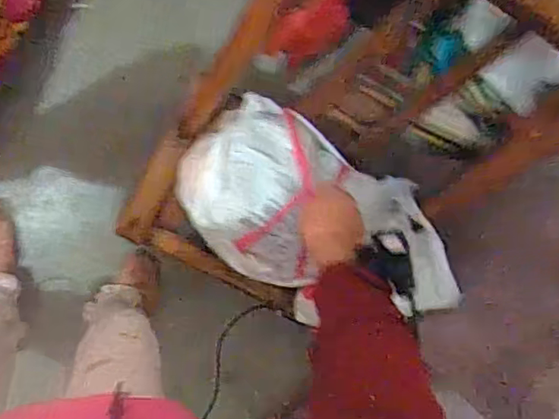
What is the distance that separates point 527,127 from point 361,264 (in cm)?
35.7

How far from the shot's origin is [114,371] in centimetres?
62.1

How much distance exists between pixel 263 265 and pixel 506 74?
1.300 feet

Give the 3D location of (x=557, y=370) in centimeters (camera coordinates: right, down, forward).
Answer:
(32.7, 19.2, 68.7)

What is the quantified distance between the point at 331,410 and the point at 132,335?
1.019 ft

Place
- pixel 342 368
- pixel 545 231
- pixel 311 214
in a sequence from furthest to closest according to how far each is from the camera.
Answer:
pixel 545 231 → pixel 311 214 → pixel 342 368

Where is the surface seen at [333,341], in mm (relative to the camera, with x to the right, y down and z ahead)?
(46, 115, 491)

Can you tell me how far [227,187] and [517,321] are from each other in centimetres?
40.4

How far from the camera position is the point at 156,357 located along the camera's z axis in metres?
0.688

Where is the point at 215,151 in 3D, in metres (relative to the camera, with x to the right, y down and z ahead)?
(-0.085, -0.075, 0.731)

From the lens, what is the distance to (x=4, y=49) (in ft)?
2.870

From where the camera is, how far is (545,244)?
715 millimetres

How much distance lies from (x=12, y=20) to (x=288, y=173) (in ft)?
1.768

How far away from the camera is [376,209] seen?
79.9 centimetres

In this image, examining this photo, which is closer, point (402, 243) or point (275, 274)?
point (402, 243)

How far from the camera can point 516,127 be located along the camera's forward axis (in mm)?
746

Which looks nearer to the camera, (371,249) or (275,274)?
(371,249)

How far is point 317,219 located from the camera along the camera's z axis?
2.019ft

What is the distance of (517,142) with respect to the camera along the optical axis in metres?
0.746

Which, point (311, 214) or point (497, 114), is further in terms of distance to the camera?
point (497, 114)

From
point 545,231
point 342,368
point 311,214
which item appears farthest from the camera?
point 545,231

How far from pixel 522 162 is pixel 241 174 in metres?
0.356

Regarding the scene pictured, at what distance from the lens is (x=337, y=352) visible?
0.486m
